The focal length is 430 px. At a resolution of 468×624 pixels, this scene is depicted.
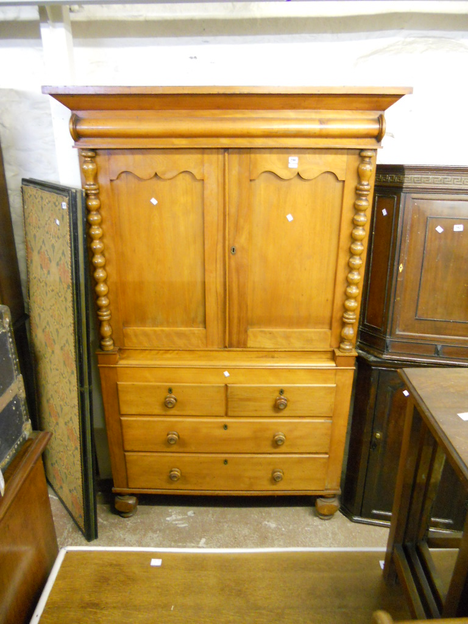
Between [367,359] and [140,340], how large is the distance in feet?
3.61

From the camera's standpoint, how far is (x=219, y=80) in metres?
2.18

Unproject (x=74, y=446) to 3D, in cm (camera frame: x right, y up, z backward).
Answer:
(-78, -65, -210)

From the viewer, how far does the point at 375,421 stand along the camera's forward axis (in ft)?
7.06

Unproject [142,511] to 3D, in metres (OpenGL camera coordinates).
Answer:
(-0.51, -1.11, -2.41)

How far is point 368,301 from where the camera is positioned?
2.12 meters

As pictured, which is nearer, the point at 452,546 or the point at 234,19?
the point at 452,546

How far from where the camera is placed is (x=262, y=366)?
6.75 ft

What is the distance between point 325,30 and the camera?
2.12 m

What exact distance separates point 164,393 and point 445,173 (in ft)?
5.27

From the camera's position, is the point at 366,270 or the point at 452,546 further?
the point at 366,270

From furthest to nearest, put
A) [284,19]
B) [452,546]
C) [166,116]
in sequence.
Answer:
[284,19], [166,116], [452,546]

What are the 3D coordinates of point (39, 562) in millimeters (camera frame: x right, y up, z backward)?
(-706, -907, -1565)

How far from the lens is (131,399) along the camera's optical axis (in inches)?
84.1

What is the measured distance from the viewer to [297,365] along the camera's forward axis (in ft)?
6.75

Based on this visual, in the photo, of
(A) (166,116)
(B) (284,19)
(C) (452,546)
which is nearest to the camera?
(C) (452,546)

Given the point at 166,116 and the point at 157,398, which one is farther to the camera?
the point at 157,398

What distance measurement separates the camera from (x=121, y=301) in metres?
2.05

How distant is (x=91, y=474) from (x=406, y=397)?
1554 millimetres

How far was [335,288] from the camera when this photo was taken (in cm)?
198

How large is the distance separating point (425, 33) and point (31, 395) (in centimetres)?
281

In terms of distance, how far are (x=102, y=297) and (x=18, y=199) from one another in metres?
0.89

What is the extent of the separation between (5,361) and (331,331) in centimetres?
137
